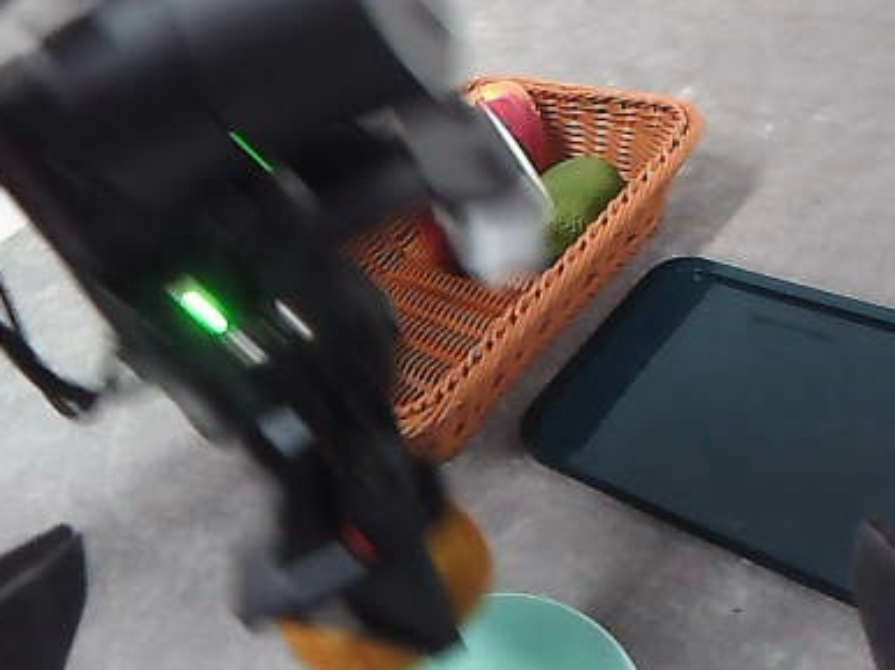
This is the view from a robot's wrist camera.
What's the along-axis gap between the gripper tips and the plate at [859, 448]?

0.320 meters

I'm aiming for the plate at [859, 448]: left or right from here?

right

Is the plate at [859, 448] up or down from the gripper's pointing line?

down

